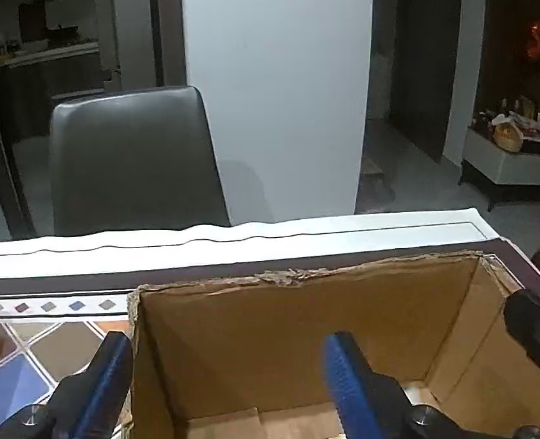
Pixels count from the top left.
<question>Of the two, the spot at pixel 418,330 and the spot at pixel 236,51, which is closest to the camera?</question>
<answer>the spot at pixel 418,330</answer>
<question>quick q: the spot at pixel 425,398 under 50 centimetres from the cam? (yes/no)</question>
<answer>yes</answer>
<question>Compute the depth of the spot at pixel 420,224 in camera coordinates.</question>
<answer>about 57.0 centimetres</answer>
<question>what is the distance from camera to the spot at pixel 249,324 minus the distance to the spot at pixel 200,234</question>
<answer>about -29.9 centimetres</answer>
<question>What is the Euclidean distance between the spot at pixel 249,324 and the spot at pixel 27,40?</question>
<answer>about 372.4 centimetres</answer>
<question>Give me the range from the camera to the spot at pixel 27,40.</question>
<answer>about 278.9 centimetres</answer>
